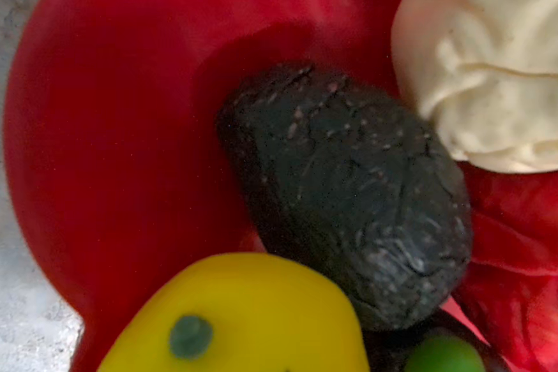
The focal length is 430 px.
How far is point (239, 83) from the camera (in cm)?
13.4
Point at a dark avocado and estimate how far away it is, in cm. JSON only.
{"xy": [355, 193], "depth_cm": 10.5}
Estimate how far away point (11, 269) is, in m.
0.141
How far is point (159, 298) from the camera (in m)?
0.085
